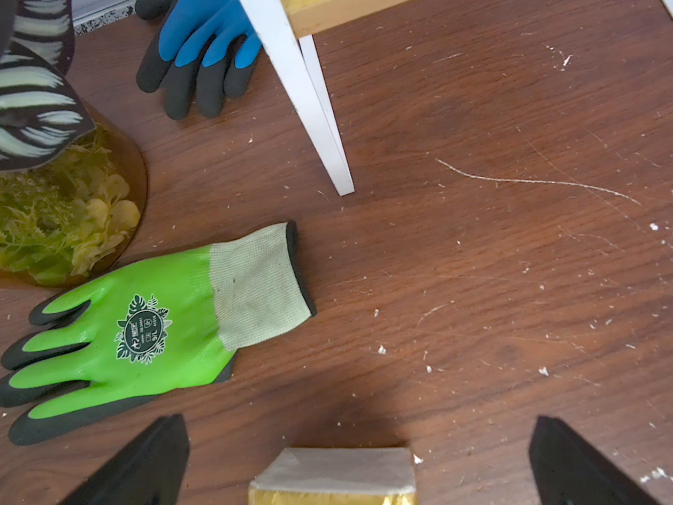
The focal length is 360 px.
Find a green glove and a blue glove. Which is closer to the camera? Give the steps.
Green glove: pixel (148, 332), depth ≈ 25.6 cm
Blue glove: pixel (205, 47), depth ≈ 30.3 cm
Compare the depths: 25.6 < 30.3
Closer to the camera: green glove
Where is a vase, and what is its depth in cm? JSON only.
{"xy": [41, 227], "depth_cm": 22.7}
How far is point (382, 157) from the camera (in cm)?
28.2
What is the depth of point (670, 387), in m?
0.222
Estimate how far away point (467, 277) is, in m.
0.252
